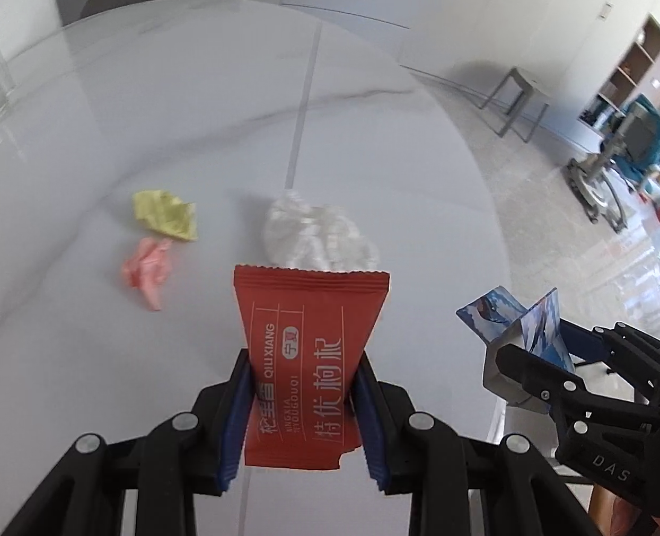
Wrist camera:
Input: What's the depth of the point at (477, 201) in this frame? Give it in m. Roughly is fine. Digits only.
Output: 0.36
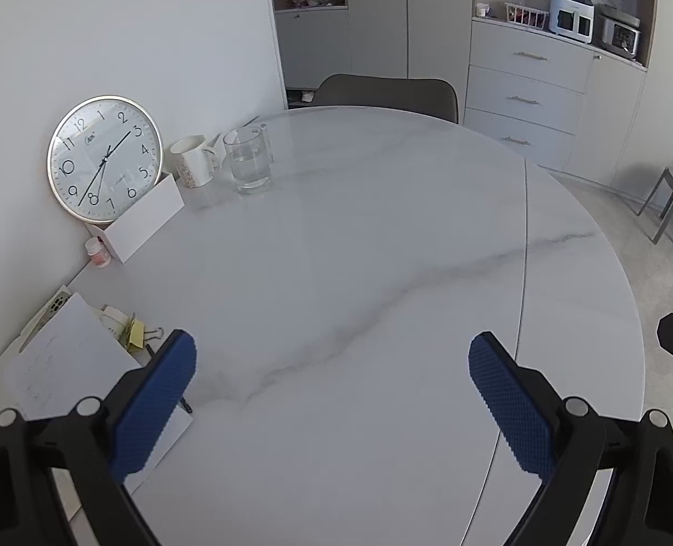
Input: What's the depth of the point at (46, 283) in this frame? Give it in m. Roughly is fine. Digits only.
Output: 0.48
